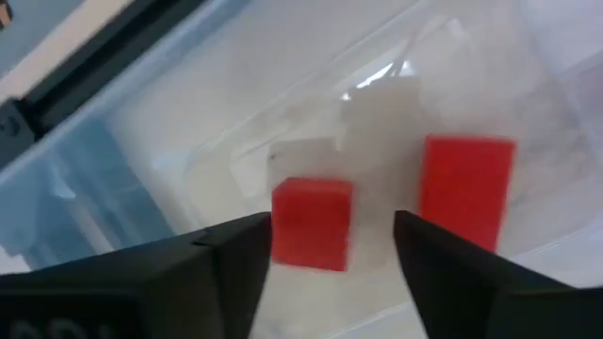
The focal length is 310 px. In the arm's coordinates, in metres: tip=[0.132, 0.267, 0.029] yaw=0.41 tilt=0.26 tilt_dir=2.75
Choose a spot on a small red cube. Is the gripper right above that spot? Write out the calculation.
Small red cube: at (313, 223)
Where the gripper would land: (336, 213)
Gap right in the image ≈ -0.010 m
Gap up in the image ≈ -0.005 m
Image right, in the arm's axes = (cos(yaw), sin(yaw)) = (cos(0.41), sin(0.41)) = (0.917, 0.399)
Image up, in the arm's axes = (-sin(yaw), cos(yaw)) = (-0.399, 0.917)
Move = gap right × image right + gap up × image up = -0.010 × (0.917, 0.399) + (-0.005) × (-0.399, 0.917) = (-0.007, -0.009) m
Goal = tip + move = (0.132, 0.267) + (-0.007, -0.009) = (0.125, 0.258) m
Length of the move = √((-0.007)² + (-0.009)²) = 0.011 m
Lined up (within 0.02 m)? 0.011 < 0.02, so yes
